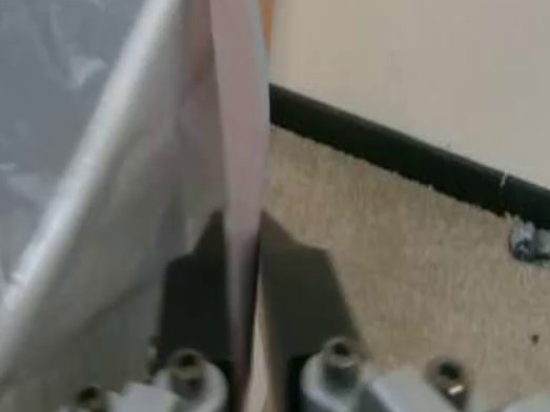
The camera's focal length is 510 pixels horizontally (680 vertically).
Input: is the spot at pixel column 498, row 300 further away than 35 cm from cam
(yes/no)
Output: Yes.
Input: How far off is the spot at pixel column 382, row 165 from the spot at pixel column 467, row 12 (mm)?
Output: 197 mm.
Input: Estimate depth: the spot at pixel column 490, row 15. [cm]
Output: 67 cm.
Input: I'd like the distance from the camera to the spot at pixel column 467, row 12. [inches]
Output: 27 in.
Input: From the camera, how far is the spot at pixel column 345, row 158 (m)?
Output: 0.79 m.
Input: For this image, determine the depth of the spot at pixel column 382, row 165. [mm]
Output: 794 mm.
